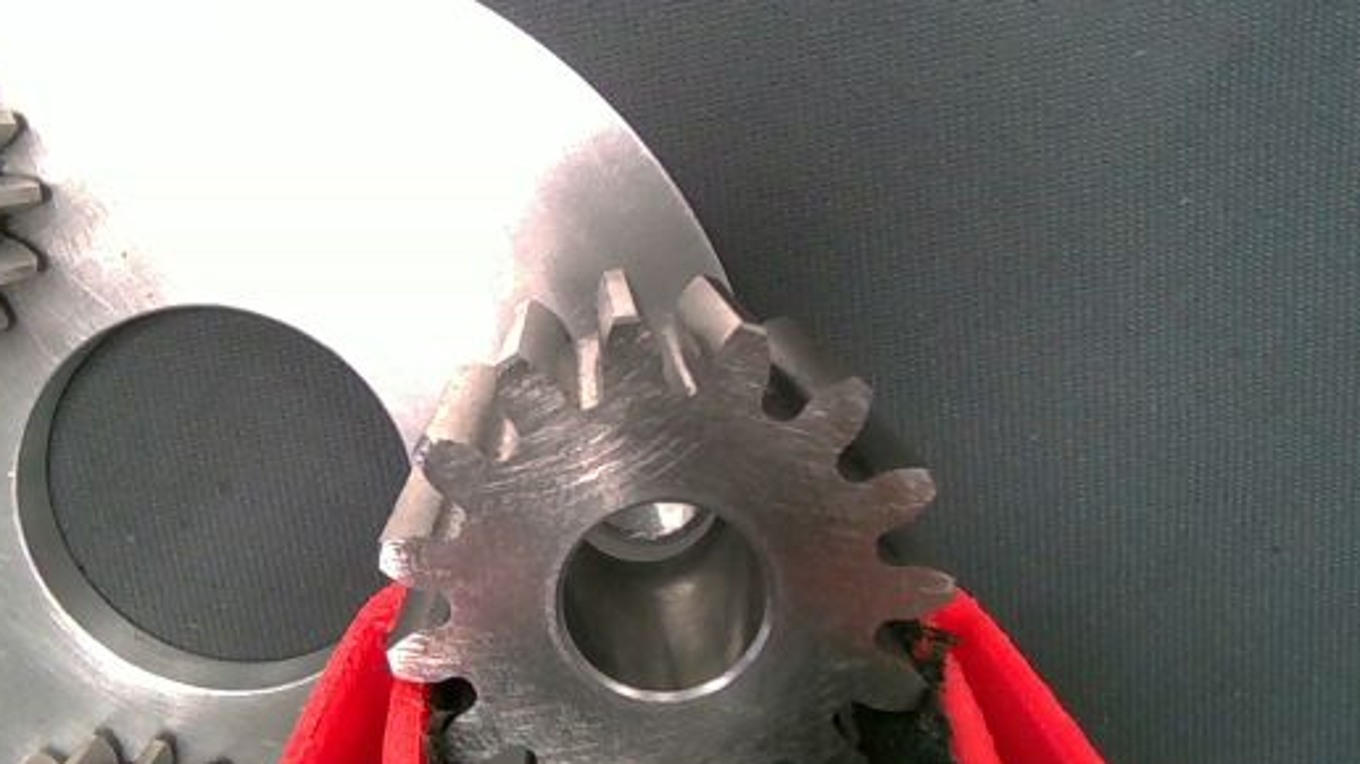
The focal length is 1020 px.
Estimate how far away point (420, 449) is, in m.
0.071
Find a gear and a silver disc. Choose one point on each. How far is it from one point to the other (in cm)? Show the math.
Gear: at (647, 557), depth ~ 9.3 cm
Silver disc: at (283, 130), depth ~ 11.3 cm
Offset in the image plane ~ 5.8 cm
Depth offset = 11.3 - 9.3 = 2.0 cm
Straight-line distance = sqrt(offset in the image plane**2 + depth offset**2) = sqrt(5.8**2 + 2.0**2) = 6.1 cm
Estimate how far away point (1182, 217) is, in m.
0.121
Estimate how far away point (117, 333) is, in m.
0.123
